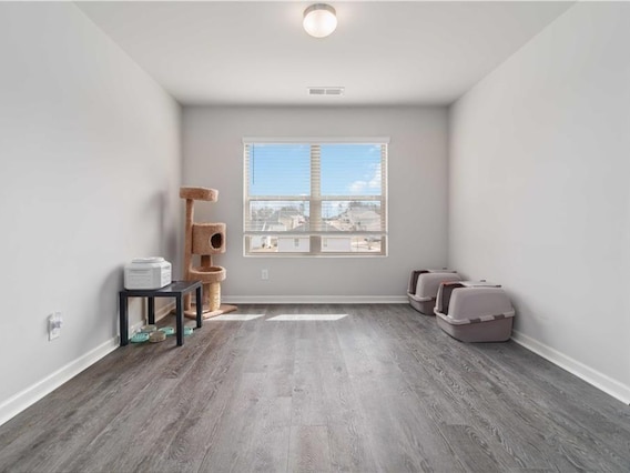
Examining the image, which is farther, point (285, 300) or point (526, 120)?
point (285, 300)

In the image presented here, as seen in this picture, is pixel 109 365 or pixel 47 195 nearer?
pixel 47 195

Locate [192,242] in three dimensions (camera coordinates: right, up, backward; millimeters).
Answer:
(-1309, -65, -3624)

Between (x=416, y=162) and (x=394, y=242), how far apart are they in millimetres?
1019

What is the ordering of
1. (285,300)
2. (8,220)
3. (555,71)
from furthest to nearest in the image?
(285,300)
(555,71)
(8,220)

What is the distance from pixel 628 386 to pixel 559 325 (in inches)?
21.8

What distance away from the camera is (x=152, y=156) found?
3302 millimetres

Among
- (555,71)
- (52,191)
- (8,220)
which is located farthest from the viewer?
(555,71)

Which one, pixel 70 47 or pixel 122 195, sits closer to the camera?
pixel 70 47

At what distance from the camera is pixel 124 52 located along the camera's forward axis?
278 cm

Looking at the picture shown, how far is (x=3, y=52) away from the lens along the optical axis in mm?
1650

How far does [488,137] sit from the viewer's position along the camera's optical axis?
3378mm

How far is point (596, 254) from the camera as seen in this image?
7.11ft

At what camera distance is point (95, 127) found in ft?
7.85

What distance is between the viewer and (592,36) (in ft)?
7.19

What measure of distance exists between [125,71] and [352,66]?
76.2 inches

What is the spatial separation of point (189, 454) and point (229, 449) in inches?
6.4

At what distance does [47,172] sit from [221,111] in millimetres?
2530

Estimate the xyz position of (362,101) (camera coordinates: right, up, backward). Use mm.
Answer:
(538, 1559, -4027)

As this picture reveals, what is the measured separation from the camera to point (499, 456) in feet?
4.75

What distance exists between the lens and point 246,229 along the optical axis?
425 centimetres

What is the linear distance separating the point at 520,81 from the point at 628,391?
2.29 meters

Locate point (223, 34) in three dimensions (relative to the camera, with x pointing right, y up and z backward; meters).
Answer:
(-0.69, 1.51, -2.57)
